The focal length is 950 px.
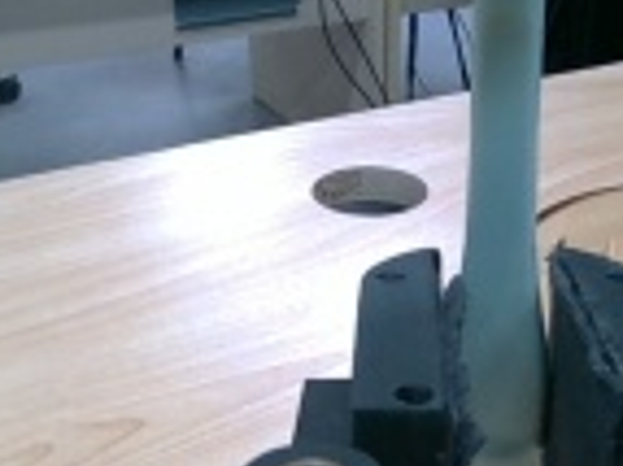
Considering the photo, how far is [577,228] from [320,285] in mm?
178

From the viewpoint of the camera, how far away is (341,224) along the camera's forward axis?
1.250ft

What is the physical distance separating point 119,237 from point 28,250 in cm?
3.4

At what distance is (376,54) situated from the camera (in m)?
1.655

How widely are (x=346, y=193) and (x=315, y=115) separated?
148.7 centimetres

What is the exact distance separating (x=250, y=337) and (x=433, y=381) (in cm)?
23.3

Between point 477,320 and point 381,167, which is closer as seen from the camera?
point 477,320

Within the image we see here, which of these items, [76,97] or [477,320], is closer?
[477,320]

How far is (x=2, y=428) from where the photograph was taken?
27.3 centimetres

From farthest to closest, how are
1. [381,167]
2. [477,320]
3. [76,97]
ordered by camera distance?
1. [76,97]
2. [381,167]
3. [477,320]

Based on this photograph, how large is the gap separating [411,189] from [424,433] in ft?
1.105

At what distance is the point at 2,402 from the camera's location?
11.19 inches

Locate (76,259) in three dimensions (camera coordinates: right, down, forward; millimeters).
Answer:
(-86, 10, 361)

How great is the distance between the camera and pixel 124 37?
57.98 inches

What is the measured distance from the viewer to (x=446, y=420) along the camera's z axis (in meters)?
0.077

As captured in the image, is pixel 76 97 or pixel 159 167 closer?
pixel 159 167

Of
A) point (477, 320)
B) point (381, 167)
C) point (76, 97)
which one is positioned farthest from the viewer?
point (76, 97)

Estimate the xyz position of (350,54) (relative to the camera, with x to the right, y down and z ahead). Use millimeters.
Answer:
(73, -311, 1676)

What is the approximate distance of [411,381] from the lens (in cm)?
8.1

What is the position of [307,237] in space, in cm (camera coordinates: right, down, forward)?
(-0.1, 0.2, 37.1)

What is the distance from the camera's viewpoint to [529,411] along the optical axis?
0.101 meters

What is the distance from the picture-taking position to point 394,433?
0.077 metres

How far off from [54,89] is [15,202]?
1.886 metres
